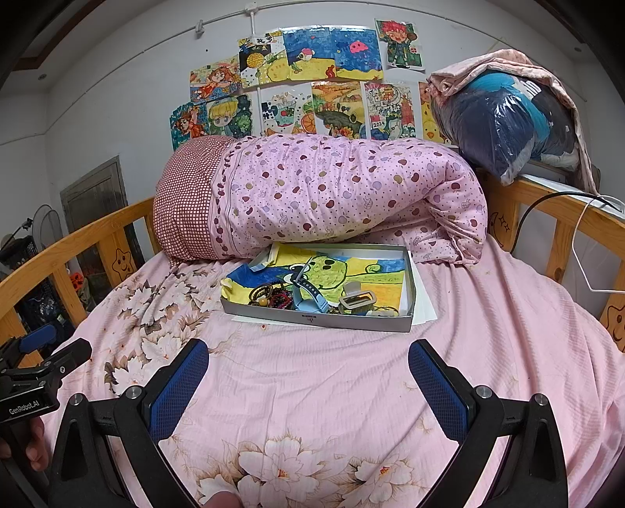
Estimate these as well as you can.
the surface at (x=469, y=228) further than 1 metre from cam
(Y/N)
N
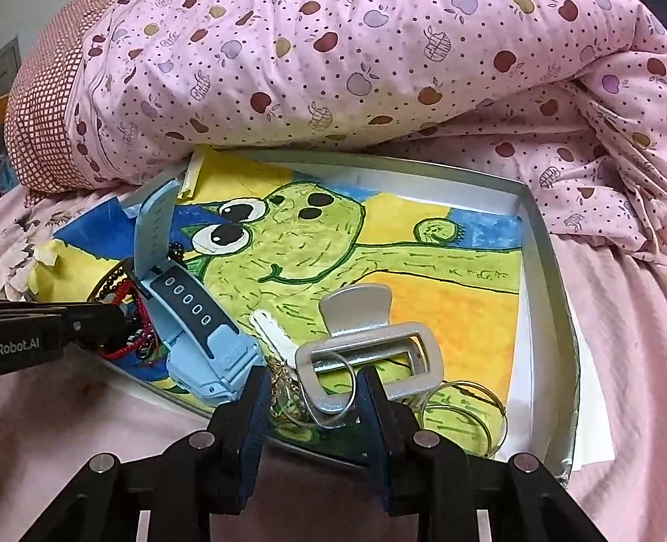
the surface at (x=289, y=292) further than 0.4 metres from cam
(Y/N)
N
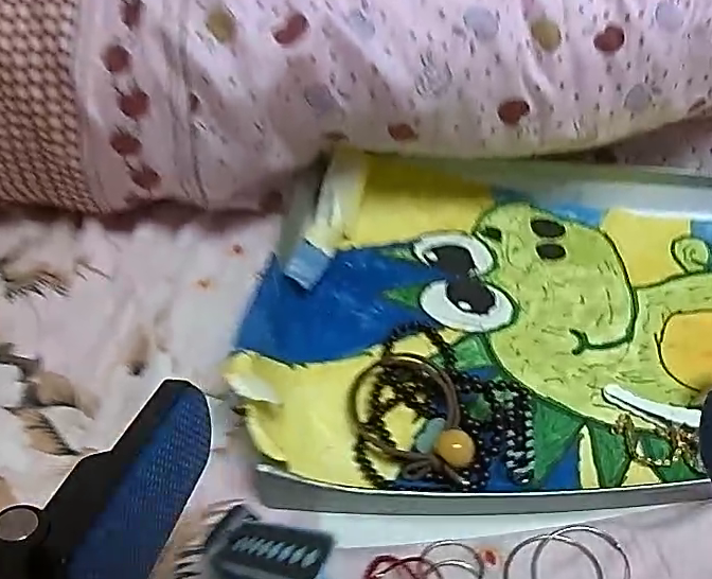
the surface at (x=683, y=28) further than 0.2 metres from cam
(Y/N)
Y
